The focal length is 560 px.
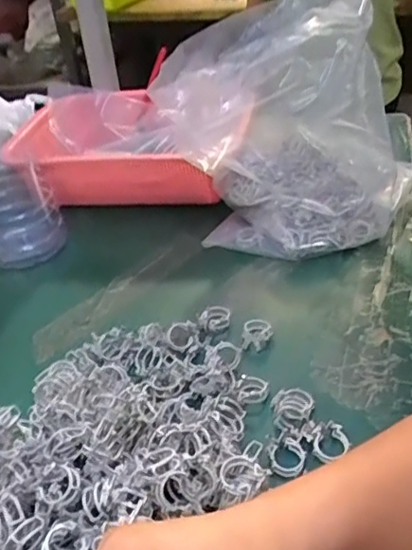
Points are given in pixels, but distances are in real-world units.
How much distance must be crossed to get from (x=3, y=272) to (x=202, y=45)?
1.056 feet

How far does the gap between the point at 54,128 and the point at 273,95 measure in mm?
340

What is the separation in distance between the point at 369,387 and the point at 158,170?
343 mm

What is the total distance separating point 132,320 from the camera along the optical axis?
1.746 feet

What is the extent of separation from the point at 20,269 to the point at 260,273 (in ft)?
0.888

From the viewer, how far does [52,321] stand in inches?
21.17

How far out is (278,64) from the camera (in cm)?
52.3

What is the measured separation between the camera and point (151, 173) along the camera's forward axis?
64.8 centimetres

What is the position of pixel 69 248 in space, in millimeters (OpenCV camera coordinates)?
(-159, -30, 664)

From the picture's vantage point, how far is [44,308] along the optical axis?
559 millimetres

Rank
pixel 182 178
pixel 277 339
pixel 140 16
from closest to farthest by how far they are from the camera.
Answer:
pixel 277 339 → pixel 182 178 → pixel 140 16

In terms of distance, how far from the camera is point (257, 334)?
0.487 m

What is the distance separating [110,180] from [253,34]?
0.226 m

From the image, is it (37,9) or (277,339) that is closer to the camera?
(277,339)

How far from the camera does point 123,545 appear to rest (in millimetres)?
209

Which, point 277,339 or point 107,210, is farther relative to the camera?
point 107,210

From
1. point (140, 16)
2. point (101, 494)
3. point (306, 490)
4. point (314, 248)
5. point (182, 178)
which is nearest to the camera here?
point (306, 490)

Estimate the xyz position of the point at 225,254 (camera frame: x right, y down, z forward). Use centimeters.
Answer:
(2.2, -2.2, 60.8)

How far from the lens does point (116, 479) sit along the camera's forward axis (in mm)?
333

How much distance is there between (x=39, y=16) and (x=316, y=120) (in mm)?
1459

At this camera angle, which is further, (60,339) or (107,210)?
(107,210)

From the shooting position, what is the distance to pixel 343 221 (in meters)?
0.578

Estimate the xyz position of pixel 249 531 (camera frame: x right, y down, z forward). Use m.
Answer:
(0.018, 0.107, 0.226)
